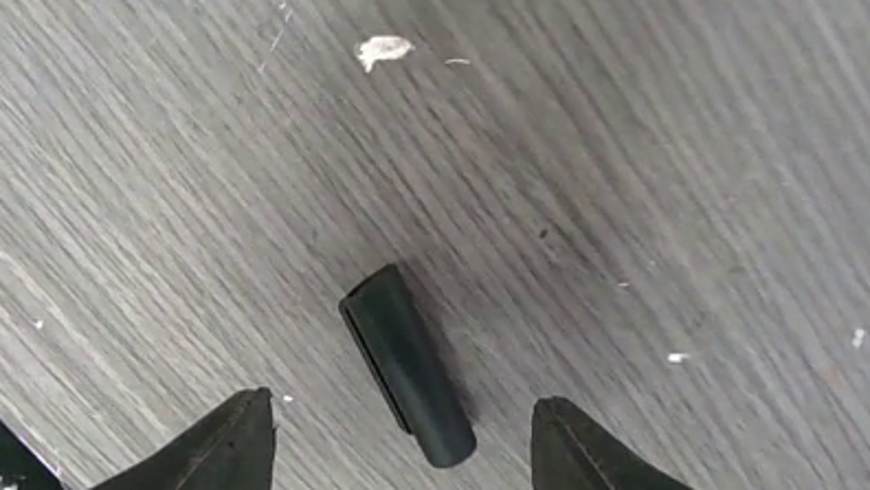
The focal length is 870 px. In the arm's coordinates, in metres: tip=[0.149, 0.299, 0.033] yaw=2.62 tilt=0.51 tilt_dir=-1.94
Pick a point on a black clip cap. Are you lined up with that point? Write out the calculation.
Black clip cap: pixel (383, 317)
Where the gripper would land: (407, 370)
Gap right in the picture: about -0.005 m
Gap up in the picture: about 0.010 m
Picture right, in the arm's axes = (cos(yaw), sin(yaw)) = (cos(2.62), sin(2.62)) = (-0.867, 0.498)
Picture up, in the arm's axes = (-sin(yaw), cos(yaw)) = (-0.498, -0.867)
Move = gap right * picture right + gap up * picture up = -0.005 * (-0.867, 0.498) + 0.010 * (-0.498, -0.867) = (-0.001, -0.011) m
Goal = tip + move = (0.149, 0.299) + (-0.001, -0.011) = (0.148, 0.288) m
Distance to move = sqrt((-0.001)^2 + (-0.011)^2) = 0.011 m
Lined up (within 0.02 m)? 0.011 < 0.02, so yes
